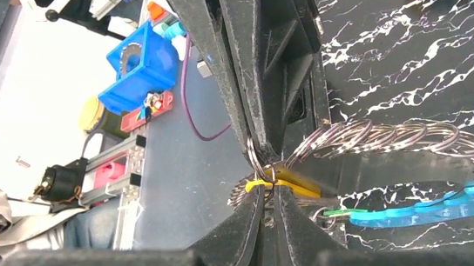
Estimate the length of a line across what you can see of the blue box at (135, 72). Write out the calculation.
Real size ≈ 25.1 cm
Edges: (101, 101), (171, 44)
Size in the image = √((171 - 101)² + (101 - 44)²) = 90 px
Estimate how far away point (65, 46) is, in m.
2.367
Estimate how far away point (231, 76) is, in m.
0.148
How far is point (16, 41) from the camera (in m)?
2.134
